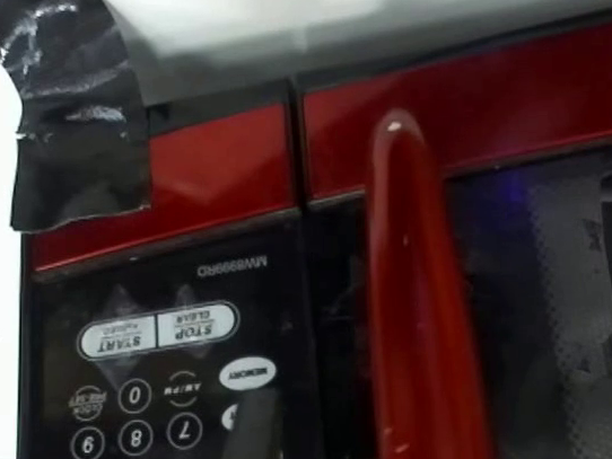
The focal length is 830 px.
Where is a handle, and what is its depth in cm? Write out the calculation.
Position in the image: (419, 361)
Edges: (371, 365), (477, 352)
Size in the image = √((477 - 371)² + (365 - 352)²) = 107 px
Actual size ≈ 2.7 cm
Depth = focal length × actual size / size in the image = 830 × 2.7 / 107 = 20.9 cm
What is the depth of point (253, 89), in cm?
26.9
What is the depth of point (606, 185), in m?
0.237
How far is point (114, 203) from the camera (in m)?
0.268
